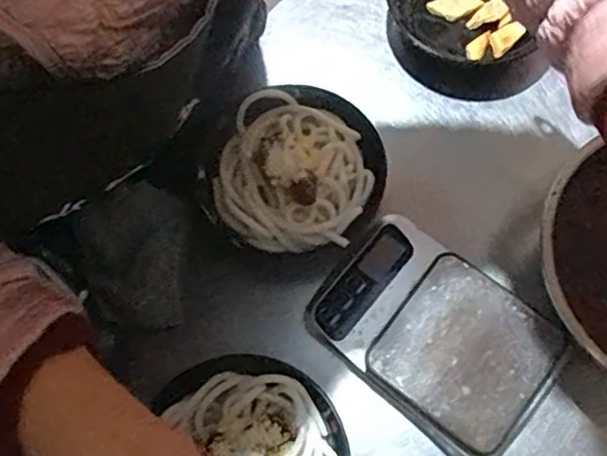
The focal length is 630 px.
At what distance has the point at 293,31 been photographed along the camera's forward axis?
2.263ft

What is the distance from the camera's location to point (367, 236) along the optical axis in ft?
2.01

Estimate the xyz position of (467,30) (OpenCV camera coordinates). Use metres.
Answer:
(0.174, -0.209, 0.678)

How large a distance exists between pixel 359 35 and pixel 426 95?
10.0cm

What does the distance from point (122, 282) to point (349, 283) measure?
0.21 m

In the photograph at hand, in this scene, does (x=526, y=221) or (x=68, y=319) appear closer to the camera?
(x=68, y=319)

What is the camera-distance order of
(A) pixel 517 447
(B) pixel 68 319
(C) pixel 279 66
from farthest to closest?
(C) pixel 279 66 → (A) pixel 517 447 → (B) pixel 68 319

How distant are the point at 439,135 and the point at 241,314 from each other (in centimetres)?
27.0

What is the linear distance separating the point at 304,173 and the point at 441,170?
172 mm

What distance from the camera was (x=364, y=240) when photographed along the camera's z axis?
1.995 feet

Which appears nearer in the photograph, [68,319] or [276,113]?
[68,319]

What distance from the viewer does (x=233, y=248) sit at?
0.61 meters

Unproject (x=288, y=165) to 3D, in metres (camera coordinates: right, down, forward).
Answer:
(-0.013, -0.055, 0.559)

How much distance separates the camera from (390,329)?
541 mm

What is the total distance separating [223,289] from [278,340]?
0.07 m

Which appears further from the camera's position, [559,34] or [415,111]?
[415,111]

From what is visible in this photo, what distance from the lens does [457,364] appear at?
1.736ft

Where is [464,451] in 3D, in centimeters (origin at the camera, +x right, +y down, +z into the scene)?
(13.2, 18.3, 51.9)

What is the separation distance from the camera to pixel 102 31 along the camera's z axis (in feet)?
0.73

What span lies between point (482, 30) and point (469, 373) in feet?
1.20

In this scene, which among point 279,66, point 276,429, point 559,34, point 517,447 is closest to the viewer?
point 559,34

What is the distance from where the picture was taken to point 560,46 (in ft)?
1.12

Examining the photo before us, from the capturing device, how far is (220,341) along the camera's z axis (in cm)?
58.0
